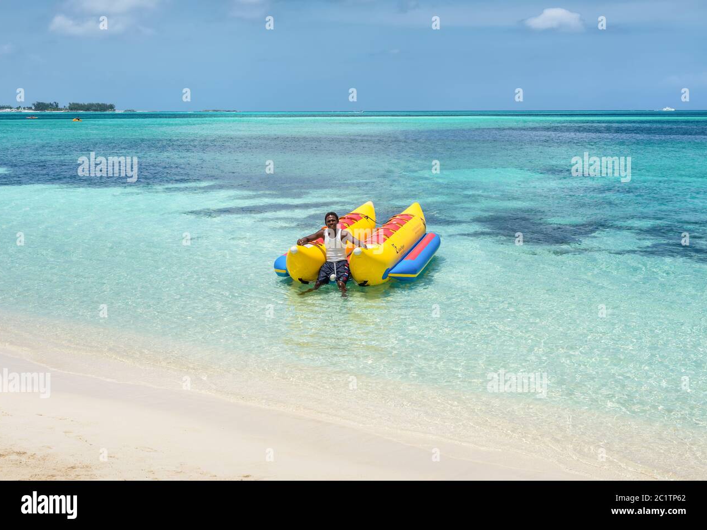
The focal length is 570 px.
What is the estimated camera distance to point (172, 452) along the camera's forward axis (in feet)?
14.5

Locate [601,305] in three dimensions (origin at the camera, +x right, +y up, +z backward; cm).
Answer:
(378, -62, -865)

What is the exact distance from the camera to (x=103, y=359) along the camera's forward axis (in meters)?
6.83

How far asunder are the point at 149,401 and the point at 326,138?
47084mm

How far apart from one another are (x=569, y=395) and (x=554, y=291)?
3615 millimetres

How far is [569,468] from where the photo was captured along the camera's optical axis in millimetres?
4680

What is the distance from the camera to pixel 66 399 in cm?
552

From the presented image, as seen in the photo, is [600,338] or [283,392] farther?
[600,338]

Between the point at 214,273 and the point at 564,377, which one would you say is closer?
the point at 564,377

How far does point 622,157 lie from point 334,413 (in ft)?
105

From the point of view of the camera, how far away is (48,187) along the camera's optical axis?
68.3 ft

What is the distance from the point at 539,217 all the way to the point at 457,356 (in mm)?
9772

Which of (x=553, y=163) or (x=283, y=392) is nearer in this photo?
(x=283, y=392)

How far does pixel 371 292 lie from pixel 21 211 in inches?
483

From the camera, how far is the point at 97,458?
165 inches

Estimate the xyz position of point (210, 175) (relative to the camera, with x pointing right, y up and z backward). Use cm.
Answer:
(-627, 393, -2480)

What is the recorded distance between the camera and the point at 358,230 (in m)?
10.6

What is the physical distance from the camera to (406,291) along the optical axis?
368 inches

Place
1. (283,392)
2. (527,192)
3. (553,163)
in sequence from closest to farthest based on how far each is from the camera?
(283,392) < (527,192) < (553,163)

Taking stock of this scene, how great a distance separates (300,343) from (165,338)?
182cm

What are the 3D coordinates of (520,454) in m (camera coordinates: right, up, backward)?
(1.44, -1.63, -4.88)

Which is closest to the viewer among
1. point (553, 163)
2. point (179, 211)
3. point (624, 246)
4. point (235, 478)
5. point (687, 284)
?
point (235, 478)

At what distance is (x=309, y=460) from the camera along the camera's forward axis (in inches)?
176
